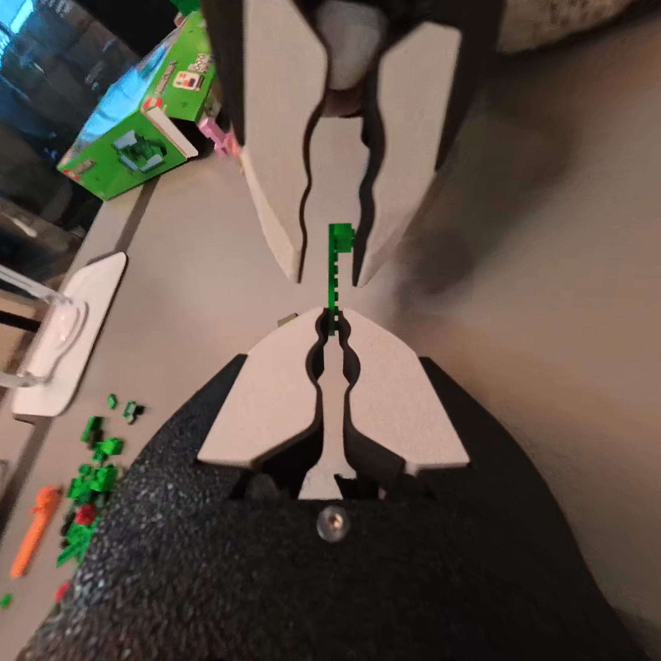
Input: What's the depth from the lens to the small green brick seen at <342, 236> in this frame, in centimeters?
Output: 15.1 cm
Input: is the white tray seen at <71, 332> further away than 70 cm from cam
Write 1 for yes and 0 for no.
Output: 0
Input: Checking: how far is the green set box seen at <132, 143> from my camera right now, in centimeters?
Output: 40.0 cm
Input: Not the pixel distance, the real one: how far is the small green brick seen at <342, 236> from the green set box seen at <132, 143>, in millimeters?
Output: 441 mm
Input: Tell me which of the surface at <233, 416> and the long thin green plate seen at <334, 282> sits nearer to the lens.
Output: the surface at <233, 416>
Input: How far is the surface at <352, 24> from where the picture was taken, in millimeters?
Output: 102 mm
